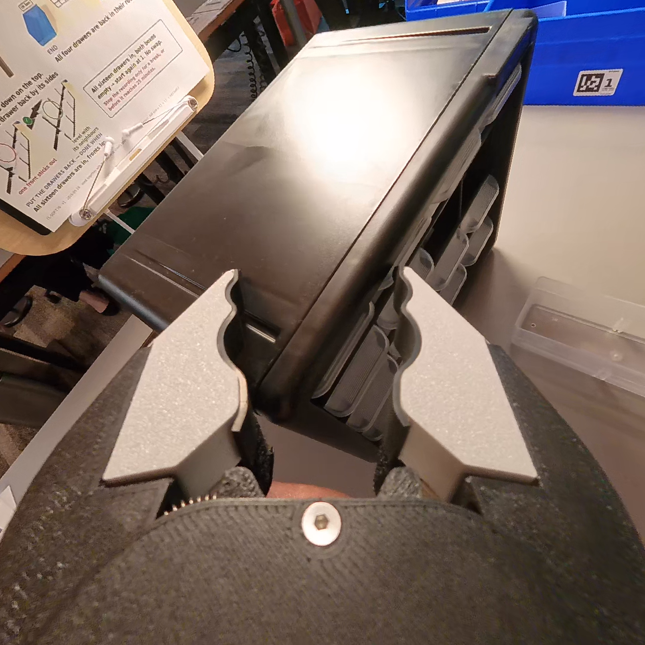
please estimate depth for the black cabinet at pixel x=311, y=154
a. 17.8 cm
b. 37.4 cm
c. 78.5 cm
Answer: a
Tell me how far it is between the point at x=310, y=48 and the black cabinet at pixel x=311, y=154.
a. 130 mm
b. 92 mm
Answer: a
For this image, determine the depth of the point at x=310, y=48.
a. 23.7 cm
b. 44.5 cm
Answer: a
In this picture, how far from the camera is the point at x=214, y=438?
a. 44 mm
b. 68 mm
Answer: b
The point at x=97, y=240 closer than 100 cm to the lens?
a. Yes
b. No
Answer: b
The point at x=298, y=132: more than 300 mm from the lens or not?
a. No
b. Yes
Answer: a
